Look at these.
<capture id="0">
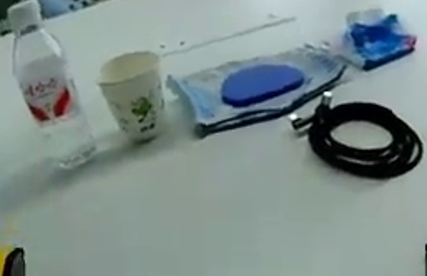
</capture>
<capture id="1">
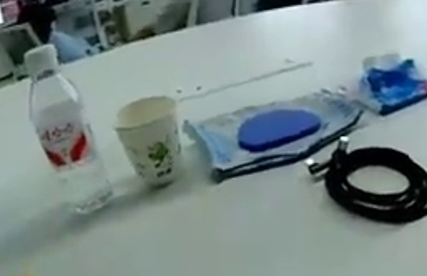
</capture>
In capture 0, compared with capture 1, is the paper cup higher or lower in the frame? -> higher
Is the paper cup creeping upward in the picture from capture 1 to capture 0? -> yes
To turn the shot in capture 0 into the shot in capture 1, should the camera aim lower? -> no
